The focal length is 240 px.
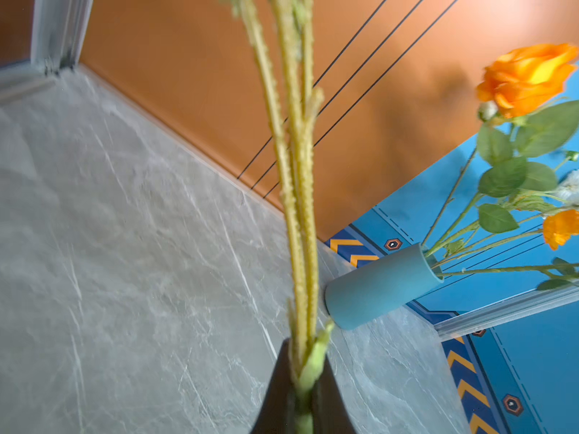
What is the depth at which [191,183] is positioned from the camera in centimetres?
43.3

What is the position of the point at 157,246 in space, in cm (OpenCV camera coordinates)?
(-17.7, 3.7, 34.0)

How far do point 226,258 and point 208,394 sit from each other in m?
0.172

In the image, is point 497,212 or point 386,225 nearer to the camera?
point 497,212

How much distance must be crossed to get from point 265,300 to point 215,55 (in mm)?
387

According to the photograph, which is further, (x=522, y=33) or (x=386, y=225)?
(x=386, y=225)

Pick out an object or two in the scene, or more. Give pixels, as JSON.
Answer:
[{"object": "orange poppy sprig", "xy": [296, 187]}]

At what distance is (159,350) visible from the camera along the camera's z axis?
0.926 ft

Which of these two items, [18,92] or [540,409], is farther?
[540,409]

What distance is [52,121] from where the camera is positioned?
33.3 cm

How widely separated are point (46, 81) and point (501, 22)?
0.661 meters

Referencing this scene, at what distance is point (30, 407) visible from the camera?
0.208 m

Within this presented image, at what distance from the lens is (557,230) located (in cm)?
34.3

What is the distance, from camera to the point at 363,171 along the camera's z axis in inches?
20.07

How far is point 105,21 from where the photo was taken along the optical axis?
0.389m

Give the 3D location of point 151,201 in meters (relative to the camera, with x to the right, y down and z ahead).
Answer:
(-0.201, -0.021, 0.367)

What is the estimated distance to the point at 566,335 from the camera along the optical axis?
62.4cm

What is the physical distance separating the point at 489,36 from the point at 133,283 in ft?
1.917
